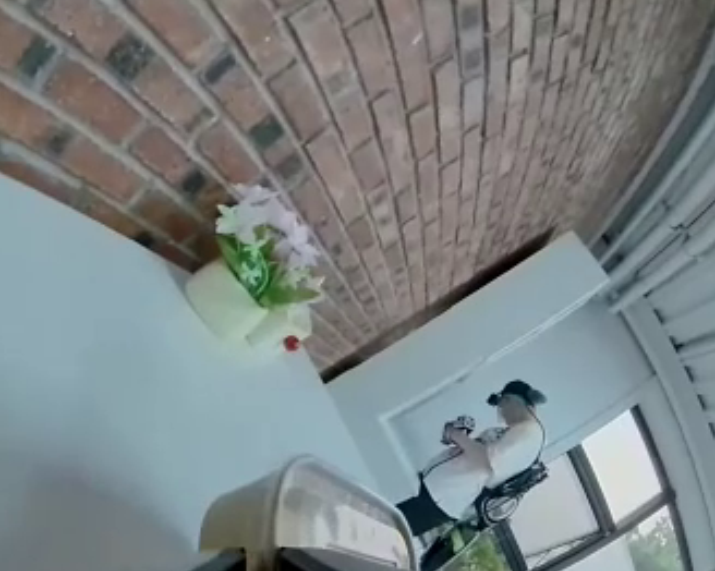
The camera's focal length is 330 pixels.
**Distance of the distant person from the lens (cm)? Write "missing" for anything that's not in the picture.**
around 128.6 cm

